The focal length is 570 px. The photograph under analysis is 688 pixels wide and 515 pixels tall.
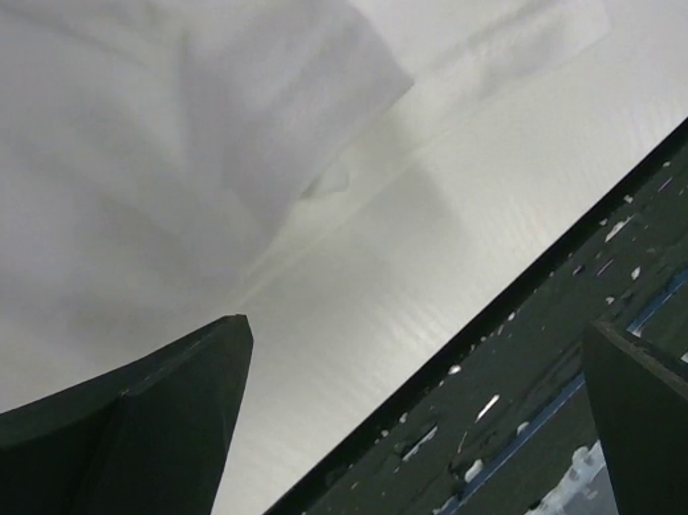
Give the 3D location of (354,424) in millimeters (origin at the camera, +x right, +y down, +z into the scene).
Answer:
(4, 63, 217)

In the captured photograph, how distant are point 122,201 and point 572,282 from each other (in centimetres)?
17.0

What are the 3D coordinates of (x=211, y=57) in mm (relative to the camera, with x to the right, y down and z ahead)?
(-33, -51, 151)

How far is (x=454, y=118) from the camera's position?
0.181 meters

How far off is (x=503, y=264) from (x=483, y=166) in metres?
0.041

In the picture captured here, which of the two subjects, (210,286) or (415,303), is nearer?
(210,286)

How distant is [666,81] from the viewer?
0.206m

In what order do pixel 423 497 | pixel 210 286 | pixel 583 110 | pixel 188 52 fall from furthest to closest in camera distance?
pixel 423 497, pixel 583 110, pixel 210 286, pixel 188 52

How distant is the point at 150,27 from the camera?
0.474ft

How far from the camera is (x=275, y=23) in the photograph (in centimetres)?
15.1

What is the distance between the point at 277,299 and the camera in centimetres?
18.5

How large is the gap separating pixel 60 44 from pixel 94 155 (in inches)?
1.04

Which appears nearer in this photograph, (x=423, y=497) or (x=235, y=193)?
(x=235, y=193)

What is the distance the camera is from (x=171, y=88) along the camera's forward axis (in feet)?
0.497

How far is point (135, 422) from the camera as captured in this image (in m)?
0.095

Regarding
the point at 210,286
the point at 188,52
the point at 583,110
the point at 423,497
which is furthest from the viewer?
the point at 423,497

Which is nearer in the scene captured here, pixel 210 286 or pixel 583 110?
pixel 210 286

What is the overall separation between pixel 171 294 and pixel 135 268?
0.041ft

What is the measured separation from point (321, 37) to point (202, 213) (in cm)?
5.8

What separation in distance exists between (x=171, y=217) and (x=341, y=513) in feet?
0.456

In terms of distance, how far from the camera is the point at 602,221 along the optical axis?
0.223m

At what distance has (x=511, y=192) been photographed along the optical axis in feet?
0.659

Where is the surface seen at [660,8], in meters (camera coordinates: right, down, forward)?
(0.115, -0.091, 0.193)
